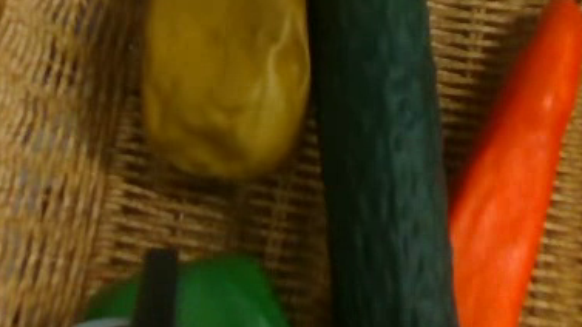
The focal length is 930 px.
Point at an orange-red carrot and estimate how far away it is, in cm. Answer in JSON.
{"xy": [521, 187], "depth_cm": 29.1}
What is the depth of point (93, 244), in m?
0.31
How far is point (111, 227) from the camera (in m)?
0.32
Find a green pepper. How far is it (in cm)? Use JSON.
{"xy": [226, 320], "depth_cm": 24.7}
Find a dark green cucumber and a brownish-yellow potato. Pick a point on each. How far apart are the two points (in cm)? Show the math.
Dark green cucumber: at (378, 128), depth ≈ 26.4 cm
Brownish-yellow potato: at (221, 43), depth ≈ 28.2 cm
Offset across the image ≈ 5.1 cm
Depth offset = 28.2 − 26.4 = 1.8 cm
Distance = √(offset across the image² + depth offset²) = √(5.1² + 1.8²) = 5.4 cm
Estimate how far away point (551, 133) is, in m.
0.30
